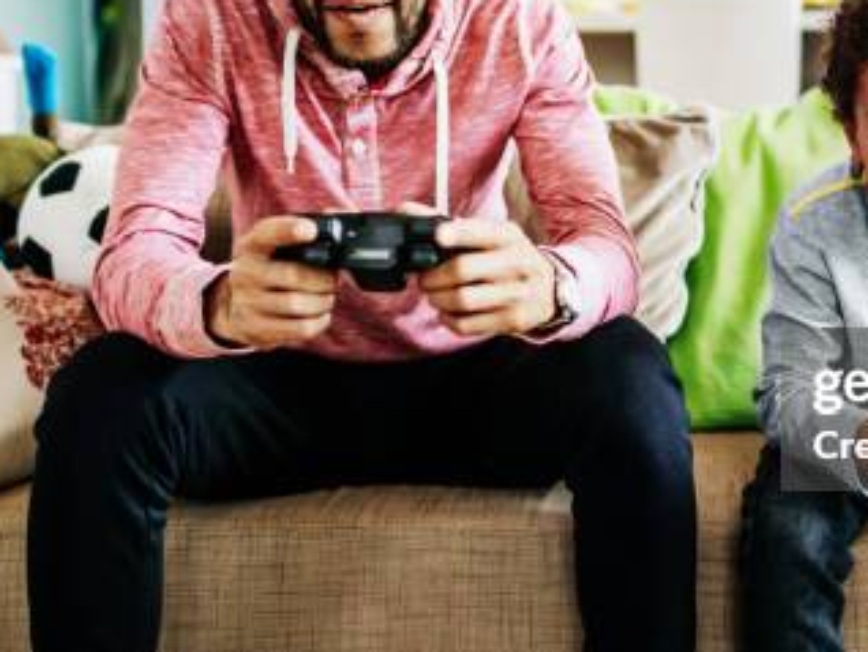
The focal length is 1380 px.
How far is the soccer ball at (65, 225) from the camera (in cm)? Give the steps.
Edge pixels: (102, 142), (70, 288)
True size ≈ 16.8 cm
Size in pixels = √((102 − 70)² + (288 − 142)²) = 149 px
Depth = focal length × true size / size in pixels = 1380 × 16.8 / 149 = 155.6 cm
